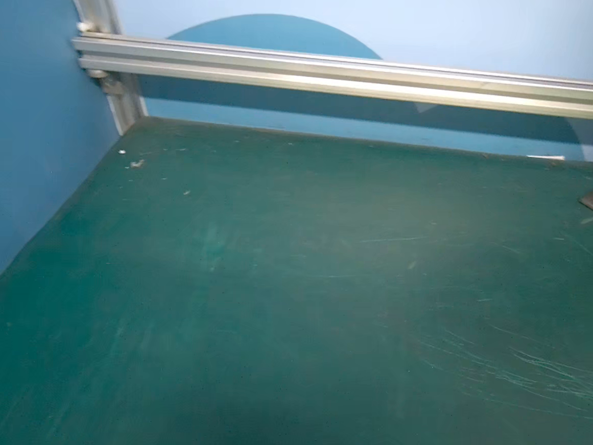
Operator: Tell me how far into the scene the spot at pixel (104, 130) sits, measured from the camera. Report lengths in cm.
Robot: 48.0 cm from the camera.
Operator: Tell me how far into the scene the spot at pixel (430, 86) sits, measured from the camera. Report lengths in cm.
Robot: About 41.3 cm from the camera.
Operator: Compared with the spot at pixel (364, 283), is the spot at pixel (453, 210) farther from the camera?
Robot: yes
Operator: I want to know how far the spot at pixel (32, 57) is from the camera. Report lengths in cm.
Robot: It's roughly 38.0 cm from the lens.
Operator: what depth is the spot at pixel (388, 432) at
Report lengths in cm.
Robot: 20.4 cm or so.
